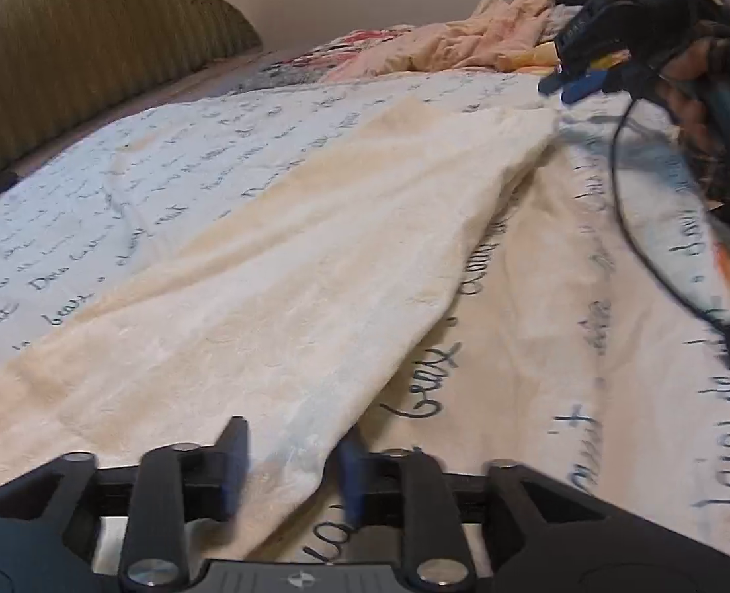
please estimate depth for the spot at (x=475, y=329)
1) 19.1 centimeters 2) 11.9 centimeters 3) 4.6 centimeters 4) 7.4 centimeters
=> 1) 19.1 centimeters
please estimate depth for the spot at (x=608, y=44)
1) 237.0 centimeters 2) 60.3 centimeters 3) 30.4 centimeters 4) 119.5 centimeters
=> 3) 30.4 centimeters
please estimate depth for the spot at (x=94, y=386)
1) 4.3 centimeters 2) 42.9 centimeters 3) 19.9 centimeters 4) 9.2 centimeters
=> 3) 19.9 centimeters
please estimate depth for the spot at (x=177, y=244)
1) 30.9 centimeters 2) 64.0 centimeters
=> 1) 30.9 centimeters
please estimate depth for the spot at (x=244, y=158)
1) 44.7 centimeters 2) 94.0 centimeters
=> 1) 44.7 centimeters
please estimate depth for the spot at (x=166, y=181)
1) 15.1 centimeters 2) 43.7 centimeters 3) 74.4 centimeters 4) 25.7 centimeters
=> 2) 43.7 centimeters
